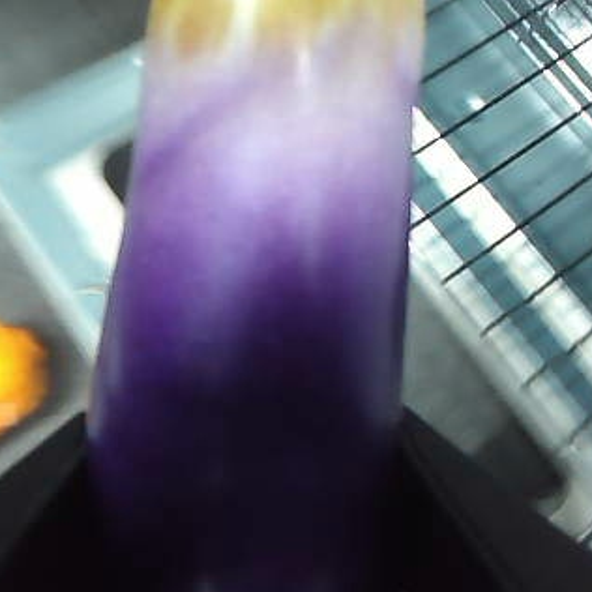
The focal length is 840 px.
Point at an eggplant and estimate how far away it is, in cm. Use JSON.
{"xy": [246, 407], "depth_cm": 8.6}
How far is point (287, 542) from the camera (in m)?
0.09
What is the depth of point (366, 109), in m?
0.09
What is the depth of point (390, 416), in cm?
9.6
